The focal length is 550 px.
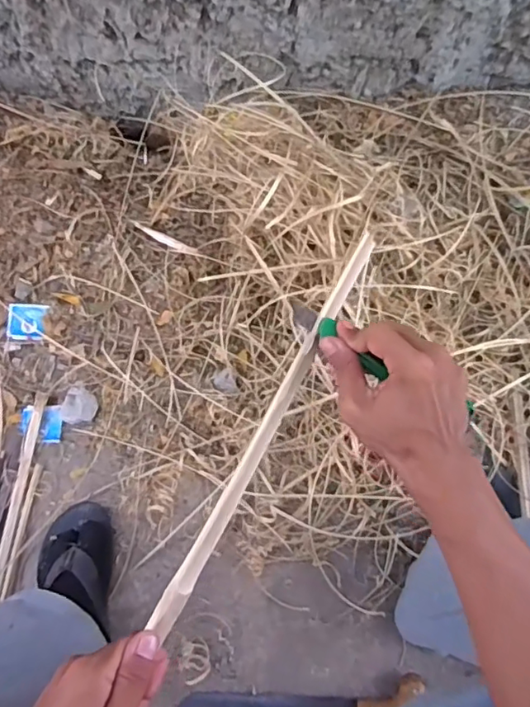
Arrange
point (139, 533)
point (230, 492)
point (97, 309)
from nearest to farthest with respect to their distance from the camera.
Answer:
point (230, 492) < point (139, 533) < point (97, 309)

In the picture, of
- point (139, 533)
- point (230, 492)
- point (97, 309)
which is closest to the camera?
point (230, 492)

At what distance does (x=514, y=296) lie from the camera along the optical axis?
882 millimetres

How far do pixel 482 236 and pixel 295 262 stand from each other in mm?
327

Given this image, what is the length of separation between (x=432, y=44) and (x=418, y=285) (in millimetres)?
420

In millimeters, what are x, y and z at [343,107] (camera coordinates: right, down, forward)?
(142, -446, 991)

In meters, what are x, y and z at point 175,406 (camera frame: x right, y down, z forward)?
(-0.142, 0.085, 0.880)

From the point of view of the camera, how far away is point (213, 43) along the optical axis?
2.970 ft

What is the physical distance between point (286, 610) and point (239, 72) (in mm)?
874

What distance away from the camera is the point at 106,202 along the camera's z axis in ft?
3.168

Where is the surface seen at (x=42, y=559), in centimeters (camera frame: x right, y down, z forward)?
(-31.5, 29.4, 79.2)

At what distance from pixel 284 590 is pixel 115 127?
2.807 feet

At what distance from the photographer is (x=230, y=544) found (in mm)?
810

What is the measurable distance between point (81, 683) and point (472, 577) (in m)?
0.252

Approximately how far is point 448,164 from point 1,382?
0.843 m

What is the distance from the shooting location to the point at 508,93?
3.229 ft

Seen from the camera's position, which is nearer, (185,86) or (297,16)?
(297,16)

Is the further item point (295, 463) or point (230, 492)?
point (295, 463)

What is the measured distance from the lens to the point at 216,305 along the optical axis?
91.6 centimetres

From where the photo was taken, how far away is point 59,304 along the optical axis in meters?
0.928

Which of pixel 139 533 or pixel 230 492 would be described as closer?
pixel 230 492

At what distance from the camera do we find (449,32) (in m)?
0.880

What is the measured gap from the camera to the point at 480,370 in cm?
83.0
